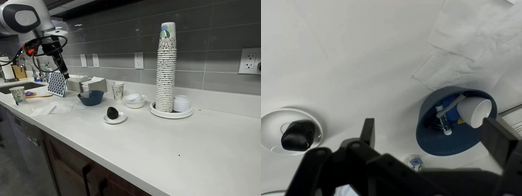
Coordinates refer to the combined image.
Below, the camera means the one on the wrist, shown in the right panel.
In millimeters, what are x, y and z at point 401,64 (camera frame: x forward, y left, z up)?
(379, -19, 63)

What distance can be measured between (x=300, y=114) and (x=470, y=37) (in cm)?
35.8

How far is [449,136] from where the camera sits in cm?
47.1

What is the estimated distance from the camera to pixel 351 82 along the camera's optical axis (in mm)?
378

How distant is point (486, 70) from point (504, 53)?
0.05 m

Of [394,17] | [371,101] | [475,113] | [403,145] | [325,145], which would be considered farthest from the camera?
[403,145]

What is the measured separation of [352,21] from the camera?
32.1 centimetres

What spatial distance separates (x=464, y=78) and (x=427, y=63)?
9.5 centimetres

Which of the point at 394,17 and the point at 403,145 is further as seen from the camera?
the point at 403,145

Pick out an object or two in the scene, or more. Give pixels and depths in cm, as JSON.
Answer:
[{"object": "blue bowl", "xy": [450, 145], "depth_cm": 46.0}, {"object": "grey marker", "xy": [451, 105], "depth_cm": 39.9}, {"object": "cup", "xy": [470, 109], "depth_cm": 38.0}, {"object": "dark green label", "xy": [444, 121], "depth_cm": 44.1}]

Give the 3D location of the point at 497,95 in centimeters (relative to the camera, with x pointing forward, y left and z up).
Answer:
(47.4, -25.3, 0.6)

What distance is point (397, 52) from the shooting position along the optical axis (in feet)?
1.20

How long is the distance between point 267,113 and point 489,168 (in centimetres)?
58.5

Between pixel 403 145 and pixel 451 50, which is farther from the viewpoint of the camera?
pixel 403 145

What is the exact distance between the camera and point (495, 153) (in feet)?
0.45

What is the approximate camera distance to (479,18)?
0.36 m

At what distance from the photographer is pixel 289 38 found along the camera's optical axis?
0.32 meters

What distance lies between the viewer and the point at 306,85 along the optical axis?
1.194ft
